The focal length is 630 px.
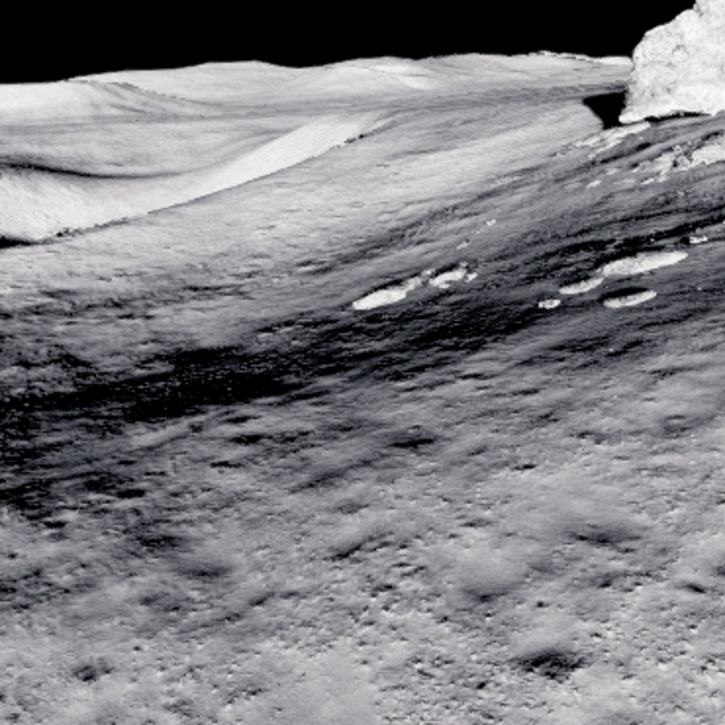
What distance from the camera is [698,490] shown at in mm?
8831

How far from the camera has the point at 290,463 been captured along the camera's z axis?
12665 millimetres

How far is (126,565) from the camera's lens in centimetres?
1109

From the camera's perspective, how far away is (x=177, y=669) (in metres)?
8.71

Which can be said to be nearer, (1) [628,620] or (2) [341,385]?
(1) [628,620]

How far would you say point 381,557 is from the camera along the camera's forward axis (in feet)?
31.1

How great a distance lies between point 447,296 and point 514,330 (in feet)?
17.2

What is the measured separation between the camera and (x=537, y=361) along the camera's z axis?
13.4 meters

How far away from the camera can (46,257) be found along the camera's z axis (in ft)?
145

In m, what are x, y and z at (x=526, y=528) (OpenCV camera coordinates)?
(2.22, 2.16, 9.17)

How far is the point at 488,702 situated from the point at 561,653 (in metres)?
0.94

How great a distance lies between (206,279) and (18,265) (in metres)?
17.0

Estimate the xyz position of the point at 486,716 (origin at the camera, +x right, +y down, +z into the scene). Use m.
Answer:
(1.24, 3.48, 7.09)

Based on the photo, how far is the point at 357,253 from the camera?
107ft

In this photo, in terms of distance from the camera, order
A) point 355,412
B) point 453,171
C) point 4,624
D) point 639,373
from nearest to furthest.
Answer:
point 4,624, point 639,373, point 355,412, point 453,171

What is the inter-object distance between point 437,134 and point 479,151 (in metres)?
11.3

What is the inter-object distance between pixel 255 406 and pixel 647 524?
974 centimetres

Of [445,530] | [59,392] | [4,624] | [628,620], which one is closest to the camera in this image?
[628,620]

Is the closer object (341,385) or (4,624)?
(4,624)

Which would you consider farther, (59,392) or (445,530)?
(59,392)

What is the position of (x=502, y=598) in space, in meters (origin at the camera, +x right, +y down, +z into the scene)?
(1.68, 2.76, 8.26)

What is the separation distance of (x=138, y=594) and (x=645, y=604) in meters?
7.17

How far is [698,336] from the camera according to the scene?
12243 millimetres
